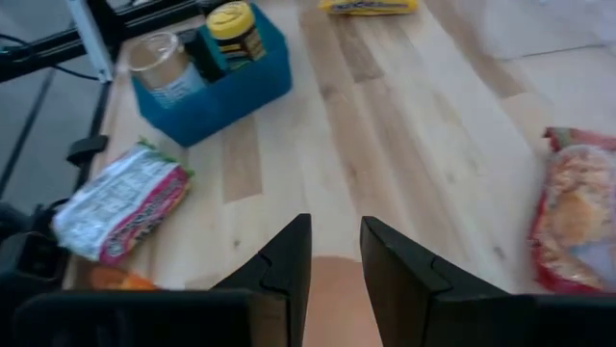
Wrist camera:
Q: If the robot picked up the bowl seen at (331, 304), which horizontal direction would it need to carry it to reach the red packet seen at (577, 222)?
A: right
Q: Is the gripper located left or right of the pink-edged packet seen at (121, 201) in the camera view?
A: right
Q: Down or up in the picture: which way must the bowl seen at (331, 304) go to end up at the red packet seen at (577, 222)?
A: up
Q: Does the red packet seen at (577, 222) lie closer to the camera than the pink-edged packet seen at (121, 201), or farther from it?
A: closer
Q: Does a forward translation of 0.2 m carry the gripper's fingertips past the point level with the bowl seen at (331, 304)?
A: yes
